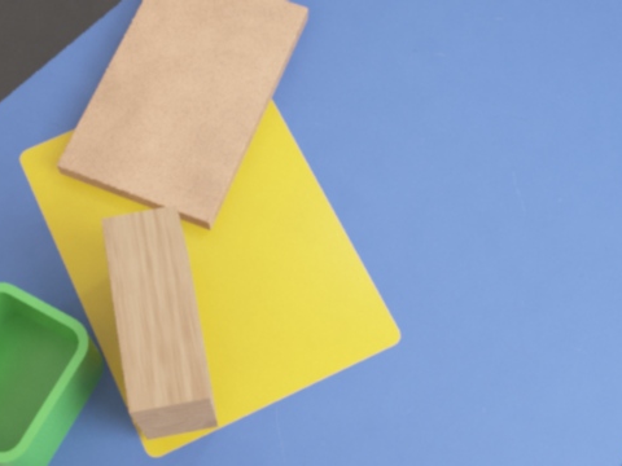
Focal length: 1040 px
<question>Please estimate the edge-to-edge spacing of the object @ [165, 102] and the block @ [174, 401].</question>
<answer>About 3.0 cm.</answer>
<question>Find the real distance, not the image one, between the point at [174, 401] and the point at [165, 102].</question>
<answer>About 33.3 cm.</answer>
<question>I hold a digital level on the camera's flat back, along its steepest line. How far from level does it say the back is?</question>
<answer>About 21°.</answer>
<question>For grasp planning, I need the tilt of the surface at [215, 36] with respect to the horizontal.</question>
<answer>About 0°.</answer>
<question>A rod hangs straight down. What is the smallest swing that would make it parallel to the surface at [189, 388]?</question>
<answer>About 90°.</answer>
